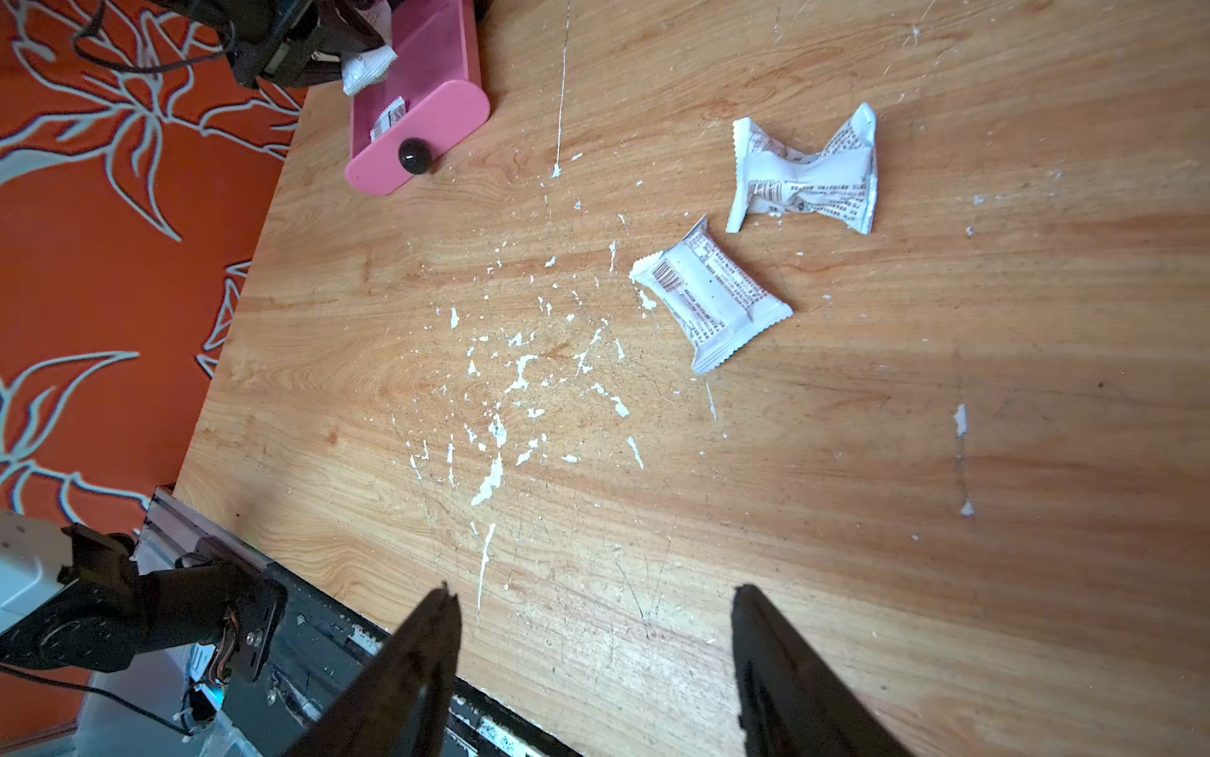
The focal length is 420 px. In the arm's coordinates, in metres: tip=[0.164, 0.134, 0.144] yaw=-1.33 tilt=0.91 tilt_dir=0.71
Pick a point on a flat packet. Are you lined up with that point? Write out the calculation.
Flat packet: pixel (711, 301)
Going straight down, the gripper lands at: (732, 563)
Error right in the image ≈ 0.005 m (measured in the arm's xy plane; from this camera angle, the point appears left of the landing spot)
Error up in the image ≈ 0.120 m
Image right, in the arm's axes = (cos(yaw), sin(yaw)) = (cos(-1.33), sin(-1.33)) = (0.238, -0.971)
Image up, in the arm's axes = (-sin(yaw), cos(yaw)) = (0.971, 0.238)
Move = error right × image right + error up × image up = 0.005 × (0.238, -0.971) + 0.120 × (0.971, 0.238) = (0.118, 0.024) m
Target = tip + move = (0.164, 0.134) + (0.118, 0.024) = (0.282, 0.158) m
Distance to move = √(0.118² + 0.024²) = 0.120 m
Lined up (within 0.02 m)? 0.120 ≥ 0.02, so no
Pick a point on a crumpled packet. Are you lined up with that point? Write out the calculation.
Crumpled packet: pixel (806, 171)
Going straight down, the gripper lands at: (732, 563)
Error right in the image ≈ 0.058 m
Error up in the image ≈ 0.169 m
Image right, in the arm's axes = (cos(yaw), sin(yaw)) = (cos(-1.33), sin(-1.33)) = (0.238, -0.971)
Image up, in the arm's axes = (-sin(yaw), cos(yaw)) = (0.971, 0.238)
Move = error right × image right + error up × image up = 0.058 × (0.238, -0.971) + 0.169 × (0.971, 0.238) = (0.178, -0.016) m
Target = tip + move = (0.164, 0.134) + (0.178, -0.016) = (0.342, 0.118) m
Distance to move = √(0.178² + (-0.016)²) = 0.179 m
Lined up (within 0.02 m)? 0.179 ≥ 0.02, so no
